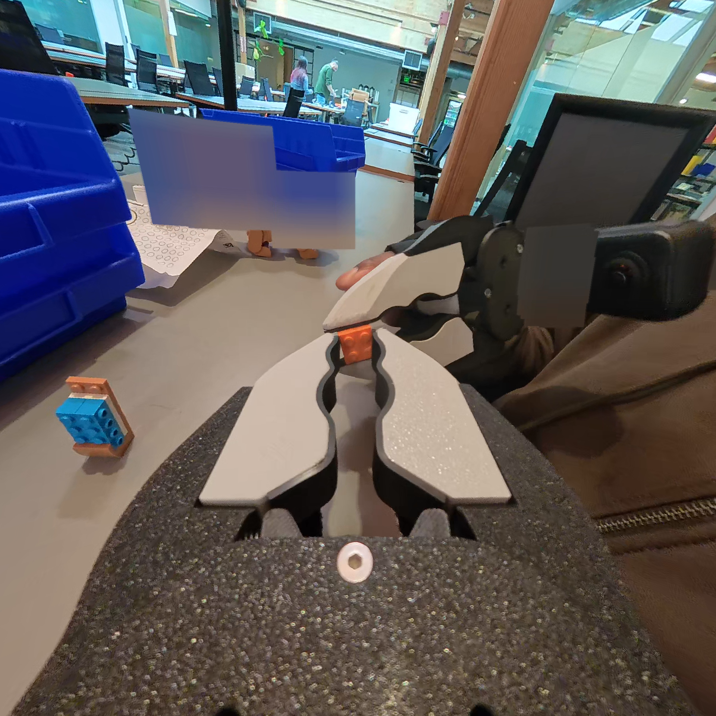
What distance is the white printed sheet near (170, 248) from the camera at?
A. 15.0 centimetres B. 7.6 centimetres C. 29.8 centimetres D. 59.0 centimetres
C.
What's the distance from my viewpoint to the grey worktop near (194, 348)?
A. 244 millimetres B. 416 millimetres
A.
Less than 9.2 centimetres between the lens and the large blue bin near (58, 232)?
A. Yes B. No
B.
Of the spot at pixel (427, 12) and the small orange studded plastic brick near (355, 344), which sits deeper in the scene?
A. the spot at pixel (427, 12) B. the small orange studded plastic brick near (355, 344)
A.
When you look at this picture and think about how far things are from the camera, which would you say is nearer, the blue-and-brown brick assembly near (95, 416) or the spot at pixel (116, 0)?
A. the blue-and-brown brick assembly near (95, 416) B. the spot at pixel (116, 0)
A.
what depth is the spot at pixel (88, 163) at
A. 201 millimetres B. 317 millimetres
A.
